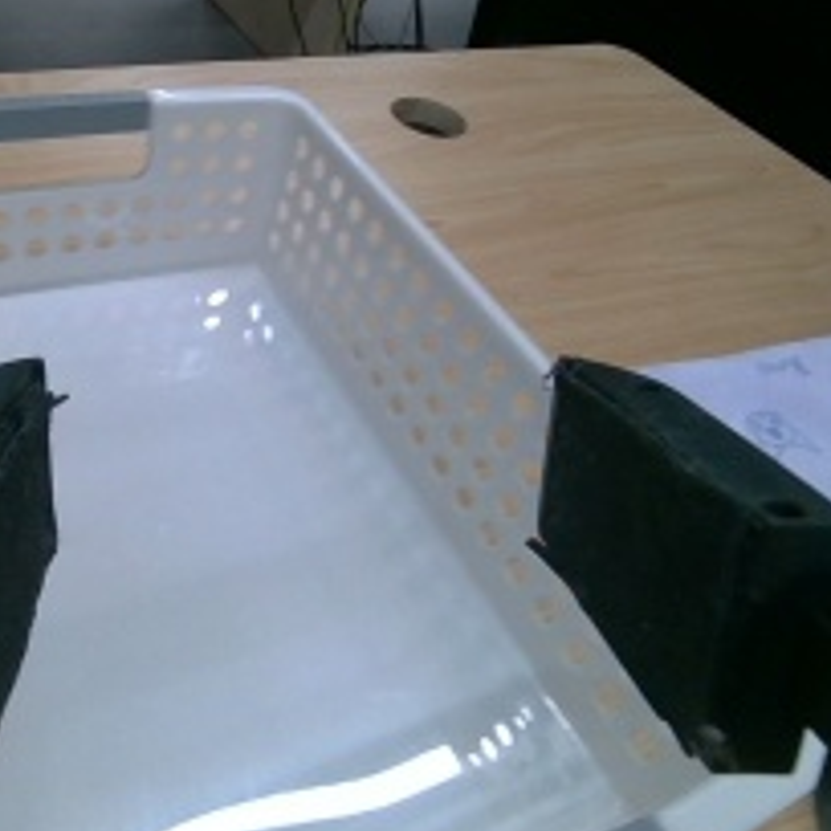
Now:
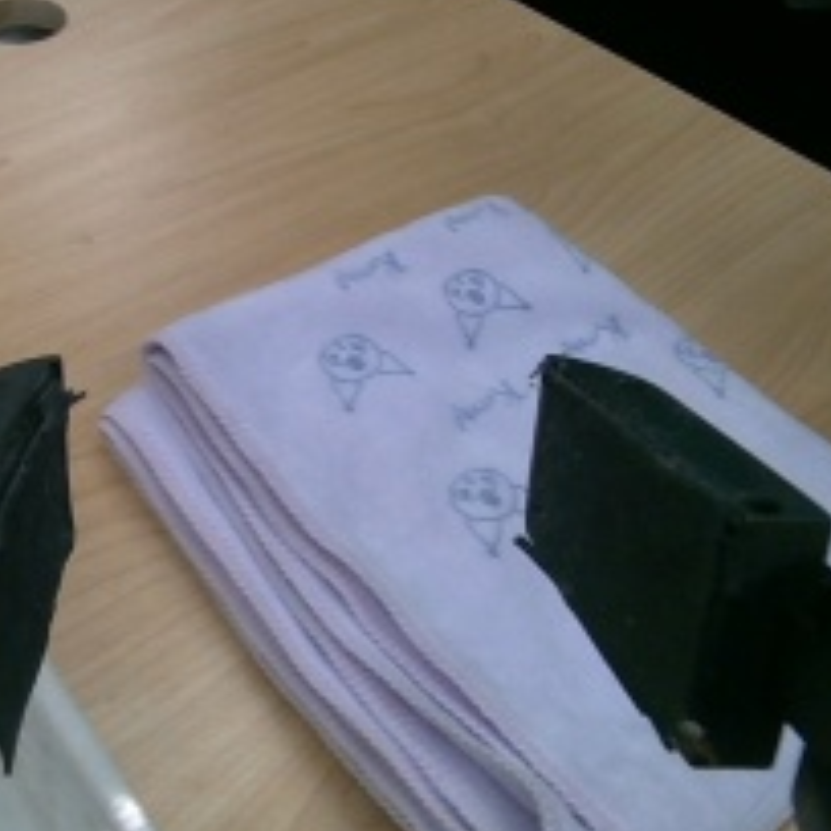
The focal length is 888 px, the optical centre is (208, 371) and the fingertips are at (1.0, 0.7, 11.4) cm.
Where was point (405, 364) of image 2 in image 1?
[813, 443]
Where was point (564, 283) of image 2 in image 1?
out of view
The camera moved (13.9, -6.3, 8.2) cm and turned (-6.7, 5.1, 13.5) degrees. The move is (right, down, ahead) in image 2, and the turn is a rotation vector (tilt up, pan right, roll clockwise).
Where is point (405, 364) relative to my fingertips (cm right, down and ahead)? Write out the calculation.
Same point in image 1: (813, 443)
Lens distortion: small
Without the rotation = (813, 443) rotated by (6.7, -5.1, -13.5) degrees = (696, 211)
Parallax in x = 696 - 405 = 291 px
Pixels from centre = 696 - 208 = 488 px
Depth = (focal length * move right - pixels from centre * move ahead) / parallax = (888 * 13.9 - 488 * 8.2) / 291 = (12343.2 - 4001.6) / 291 = 8341.6 / 291 = 28.7 cm
Right of the camera = (x - centre x) * depth / focal length = (405 - 208) * 28.7 / 888 = 6.4 cm
Down from the camera = (y - centre y) * depth / focal length = (364 - 371) * 28.7 / 888 = -0.2 cm
From the fingertips = (right, down, depth) - fingertips = (6.4, -0.2, 28.7) - (1.0, 0.7, 11.4) = (5.4, -0.9, 17.3) cm
Between the fingers? no
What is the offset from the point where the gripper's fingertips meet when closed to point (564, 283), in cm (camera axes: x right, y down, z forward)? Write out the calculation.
Same point in image 1: out of view, so can't triangulate
Estimated depth ≈ 30.0 cm
Right of the camera = (x - centre x) * depth / focal length = (564 - 208) * 30.0 / 888 = 12.0 cm
Down from the camera = (y - centre y) * depth / focal length = (283 - 371) * 30.0 / 888 = -3.0 cm
From the fingertips = (right, down, depth) - fingertips = (12.0, -3.0, 30.0) - (1.0, 0.7, 11.4) = (11.0, -3.7, 18.6) cm
Between the fingers? no
